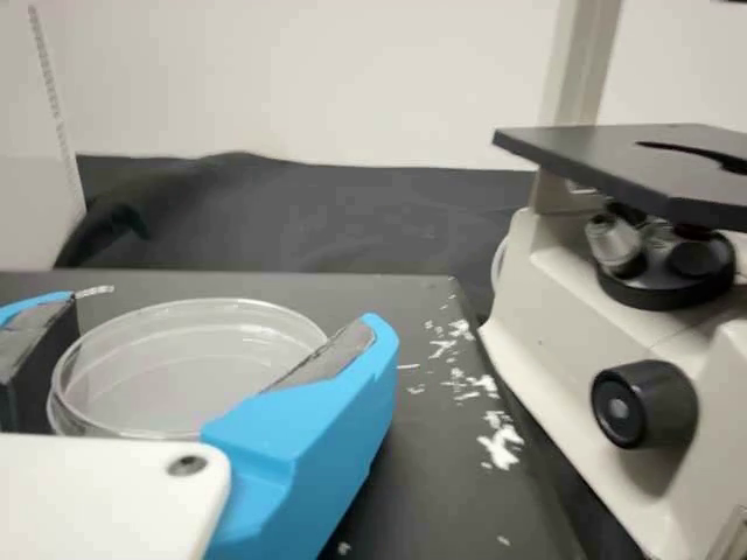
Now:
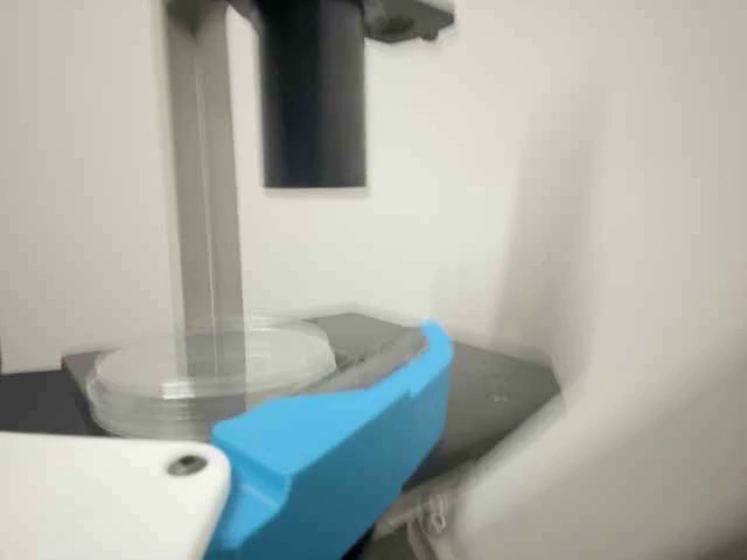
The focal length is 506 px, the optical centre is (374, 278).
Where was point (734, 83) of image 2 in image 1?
out of view
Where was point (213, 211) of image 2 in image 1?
[584, 79]
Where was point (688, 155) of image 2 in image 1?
out of view
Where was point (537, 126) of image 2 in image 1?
out of view
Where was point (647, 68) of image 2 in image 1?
out of view
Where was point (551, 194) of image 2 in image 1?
out of view
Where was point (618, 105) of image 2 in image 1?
out of view
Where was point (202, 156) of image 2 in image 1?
[592, 30]
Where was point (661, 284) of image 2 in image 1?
out of view
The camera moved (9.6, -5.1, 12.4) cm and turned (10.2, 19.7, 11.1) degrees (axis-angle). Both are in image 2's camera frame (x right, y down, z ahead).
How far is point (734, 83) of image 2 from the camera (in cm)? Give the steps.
In image 1: out of view, so can't triangulate
Depth ≈ 28.0 cm
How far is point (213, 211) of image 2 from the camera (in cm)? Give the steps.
In image 1: (584, 79)
Lens distortion: small
Corrected for the turn = (584, 79) rotated by (-10.2, -19.7, -11.1) degrees = (366, 170)
Parallax in x = 366 - 213 = 153 px
Pixels from centre = 366 - 374 = -8 px
Depth = (focal length × move right - pixels from centre × move ahead) / parallax = (506 × 9.6 - (-8) × 12.4) / 153 = (4857.6 - (-99.2)) / 153 = 4956.8 / 153 = 32.4 cm
